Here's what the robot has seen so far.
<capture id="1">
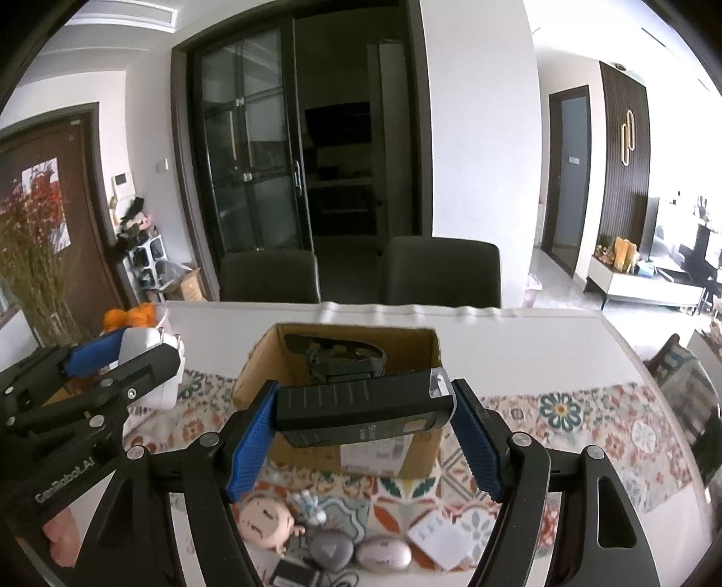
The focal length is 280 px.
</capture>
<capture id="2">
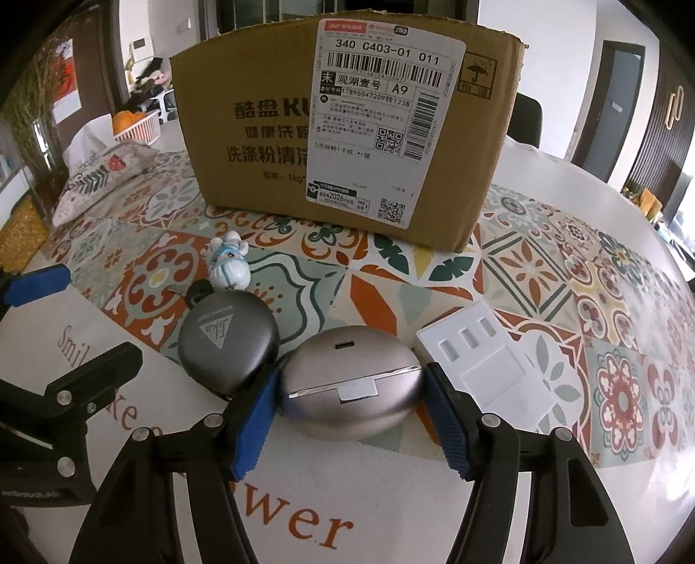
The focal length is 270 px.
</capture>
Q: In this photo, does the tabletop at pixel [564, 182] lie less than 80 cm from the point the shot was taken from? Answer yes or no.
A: Yes.
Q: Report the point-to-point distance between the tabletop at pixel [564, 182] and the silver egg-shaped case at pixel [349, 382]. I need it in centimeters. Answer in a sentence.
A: The distance is about 48.6 cm.
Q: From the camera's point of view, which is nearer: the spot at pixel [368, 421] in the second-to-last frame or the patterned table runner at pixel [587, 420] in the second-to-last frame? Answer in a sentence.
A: The spot at pixel [368, 421] in the second-to-last frame sits closer.
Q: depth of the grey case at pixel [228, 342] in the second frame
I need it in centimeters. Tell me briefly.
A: Somewhere near 11.1 cm.
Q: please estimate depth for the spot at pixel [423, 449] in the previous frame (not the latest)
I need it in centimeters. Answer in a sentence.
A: That's 27.2 cm.
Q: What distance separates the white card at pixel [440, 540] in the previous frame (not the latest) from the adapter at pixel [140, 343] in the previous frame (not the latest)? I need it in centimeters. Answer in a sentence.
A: It comes to 34.9 cm.
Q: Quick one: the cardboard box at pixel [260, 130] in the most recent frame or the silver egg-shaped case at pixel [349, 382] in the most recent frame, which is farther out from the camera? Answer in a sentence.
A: The cardboard box is farther.
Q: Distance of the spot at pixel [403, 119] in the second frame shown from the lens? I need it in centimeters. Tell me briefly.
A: Roughly 11.8 cm from the viewpoint.
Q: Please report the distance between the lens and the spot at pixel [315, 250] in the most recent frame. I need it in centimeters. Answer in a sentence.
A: The spot at pixel [315, 250] in the most recent frame sits about 18.8 cm away.
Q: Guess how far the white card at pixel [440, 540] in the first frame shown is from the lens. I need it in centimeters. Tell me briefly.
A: About 23.5 cm from the camera.
